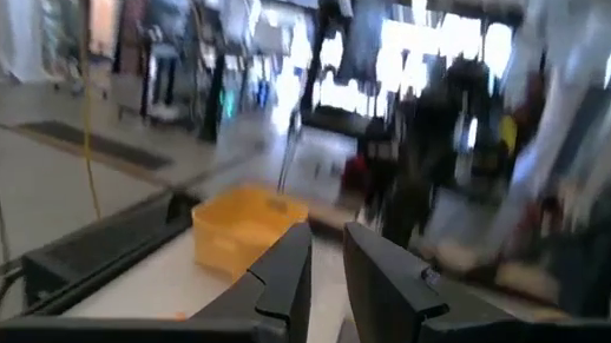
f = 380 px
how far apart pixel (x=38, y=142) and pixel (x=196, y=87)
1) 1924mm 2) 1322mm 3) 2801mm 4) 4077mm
1)

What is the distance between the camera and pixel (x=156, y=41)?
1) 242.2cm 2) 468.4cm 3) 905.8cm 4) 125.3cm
2)

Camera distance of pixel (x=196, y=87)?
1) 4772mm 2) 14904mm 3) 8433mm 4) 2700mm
1)

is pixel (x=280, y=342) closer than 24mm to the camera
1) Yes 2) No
2)

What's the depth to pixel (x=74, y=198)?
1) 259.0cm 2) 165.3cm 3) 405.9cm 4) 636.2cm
1)

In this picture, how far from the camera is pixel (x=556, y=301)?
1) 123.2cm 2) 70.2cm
2)

